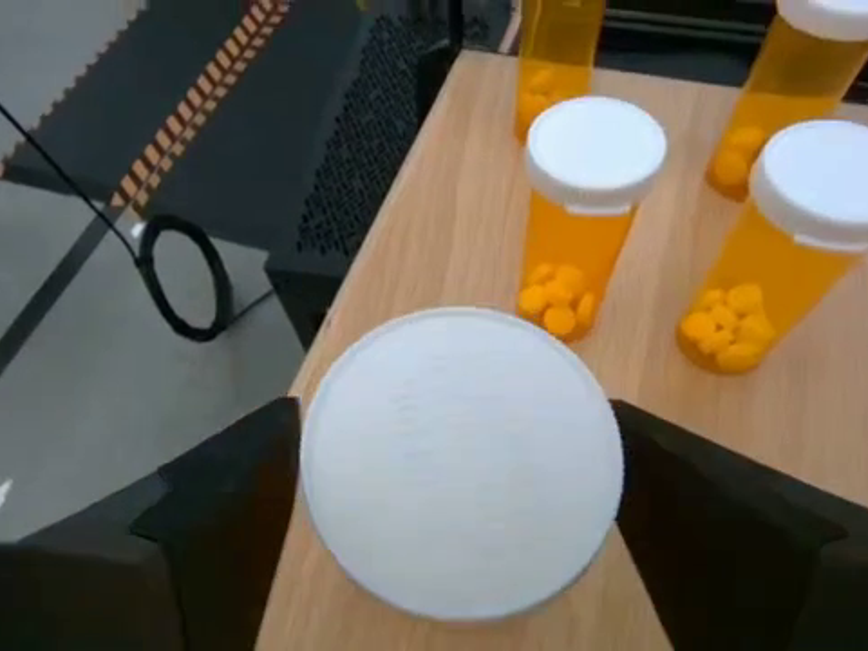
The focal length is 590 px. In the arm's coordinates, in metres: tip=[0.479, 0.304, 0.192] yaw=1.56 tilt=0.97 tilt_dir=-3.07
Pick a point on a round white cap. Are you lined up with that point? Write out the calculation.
Round white cap: pixel (463, 442)
Going straight down, the gripper lands at: (447, 434)
Offset right in the picture ≈ 0.002 m
Offset up in the picture ≈ -0.014 m
Picture right, in the arm's axes = (cos(yaw), sin(yaw)) = (cos(1.56), sin(1.56)) = (0.011, 1.000)
Picture up, in the arm's axes = (-sin(yaw), cos(yaw)) = (-1.000, 0.011)
Move = offset right × picture right + offset up × picture up = 0.002 × (0.011, 1.000) + (-0.014) × (-1.000, 0.011) = (0.014, 0.002) m
Goal = tip + move = (0.479, 0.304) + (0.014, 0.002) = (0.493, 0.306) m
Length of the move = √(0.014² + 0.002²) = 0.014 m
Lined up (within 0.02 m)? 0.014 < 0.02, so yes
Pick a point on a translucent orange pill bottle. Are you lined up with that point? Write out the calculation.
Translucent orange pill bottle: pixel (825, 33)
Going straight down, the gripper lands at: (447, 434)
Offset right in the picture ≈ 0.091 m
Offset up in the picture ≈ 0.084 m
Picture right, in the arm's axes = (cos(yaw), sin(yaw)) = (cos(1.56), sin(1.56)) = (0.011, 1.000)
Picture up, in the arm's axes = (-sin(yaw), cos(yaw)) = (-1.000, 0.011)
Move = offset right × picture right + offset up × picture up = 0.091 × (0.011, 1.000) + 0.084 × (-1.000, 0.011) = (-0.083, 0.092) m
Goal = tip + move = (0.479, 0.304) + (-0.083, 0.092) = (0.396, 0.396) m
Length of the move = √((-0.083)² + 0.092²) = 0.124 m
Lined up (within 0.02 m)? 0.124 ≥ 0.02, so no
